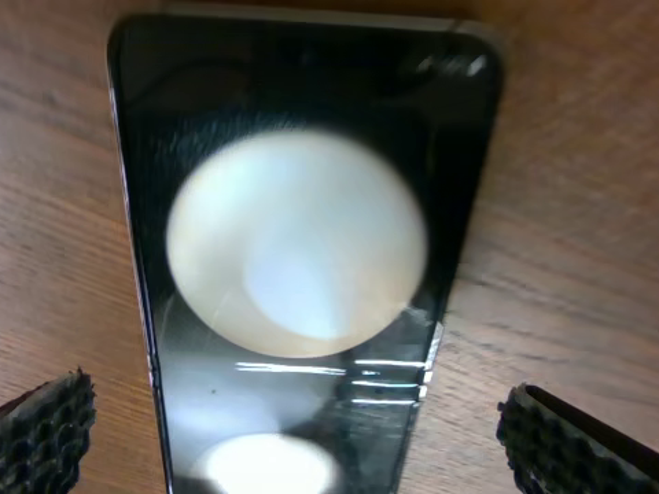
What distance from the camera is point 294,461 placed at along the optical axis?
0.424 ft

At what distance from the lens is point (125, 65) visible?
7.8cm

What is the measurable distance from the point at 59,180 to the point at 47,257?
2.1 cm

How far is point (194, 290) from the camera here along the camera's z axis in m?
0.099

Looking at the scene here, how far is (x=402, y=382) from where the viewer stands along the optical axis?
115 millimetres

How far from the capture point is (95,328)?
0.372 feet

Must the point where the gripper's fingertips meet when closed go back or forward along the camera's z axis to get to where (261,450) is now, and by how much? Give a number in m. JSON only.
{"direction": "forward", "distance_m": 0.032}

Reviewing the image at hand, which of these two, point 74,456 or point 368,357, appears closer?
point 74,456

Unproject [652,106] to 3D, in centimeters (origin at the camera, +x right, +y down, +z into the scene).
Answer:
(6.5, -2.8, 9.3)

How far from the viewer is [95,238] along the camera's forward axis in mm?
101

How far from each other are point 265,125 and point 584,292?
87mm

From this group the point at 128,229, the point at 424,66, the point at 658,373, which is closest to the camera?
the point at 424,66

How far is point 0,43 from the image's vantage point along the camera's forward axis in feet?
0.269

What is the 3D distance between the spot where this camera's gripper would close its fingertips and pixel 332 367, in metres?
0.018

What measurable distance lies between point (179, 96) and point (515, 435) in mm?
98

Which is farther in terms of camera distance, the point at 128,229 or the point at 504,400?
the point at 504,400

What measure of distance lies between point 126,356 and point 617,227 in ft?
0.414

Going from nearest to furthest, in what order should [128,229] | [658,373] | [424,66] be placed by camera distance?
1. [424,66]
2. [128,229]
3. [658,373]

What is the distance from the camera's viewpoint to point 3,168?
0.305ft

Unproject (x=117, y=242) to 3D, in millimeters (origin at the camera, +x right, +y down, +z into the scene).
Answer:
(-50, -1, 102)

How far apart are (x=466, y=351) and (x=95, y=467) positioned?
0.395 ft

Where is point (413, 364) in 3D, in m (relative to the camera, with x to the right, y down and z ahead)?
(0.021, 0.029, 0.112)

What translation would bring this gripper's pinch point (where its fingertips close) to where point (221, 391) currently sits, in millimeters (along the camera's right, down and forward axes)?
(-22, 4, 20)

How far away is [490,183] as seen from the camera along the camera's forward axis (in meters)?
0.099

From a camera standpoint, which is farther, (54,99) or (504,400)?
(504,400)

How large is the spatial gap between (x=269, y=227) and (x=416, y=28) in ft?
0.150

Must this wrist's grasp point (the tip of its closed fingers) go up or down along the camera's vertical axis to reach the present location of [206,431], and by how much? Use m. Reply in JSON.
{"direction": "down", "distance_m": 0.018}
